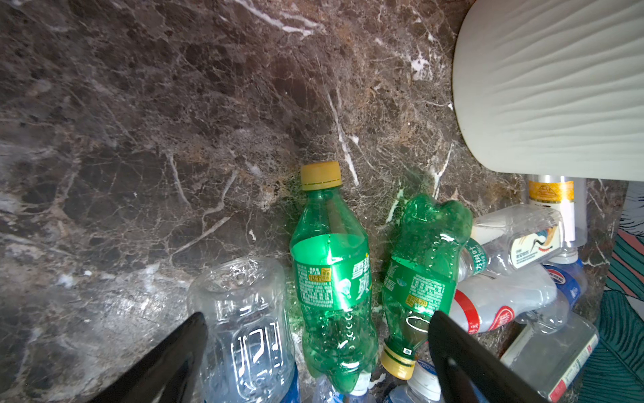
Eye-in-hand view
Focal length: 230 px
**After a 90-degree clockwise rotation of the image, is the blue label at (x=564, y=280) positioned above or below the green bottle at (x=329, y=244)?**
Below

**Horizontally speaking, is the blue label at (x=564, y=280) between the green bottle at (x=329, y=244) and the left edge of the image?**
No

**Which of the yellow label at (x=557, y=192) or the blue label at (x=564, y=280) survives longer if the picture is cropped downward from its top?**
The blue label

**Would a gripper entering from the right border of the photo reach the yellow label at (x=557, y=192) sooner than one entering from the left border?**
Yes

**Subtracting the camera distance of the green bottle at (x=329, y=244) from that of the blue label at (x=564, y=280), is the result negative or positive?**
Positive

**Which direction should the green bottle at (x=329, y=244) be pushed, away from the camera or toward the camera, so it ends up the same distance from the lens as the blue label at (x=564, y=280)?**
Away from the camera

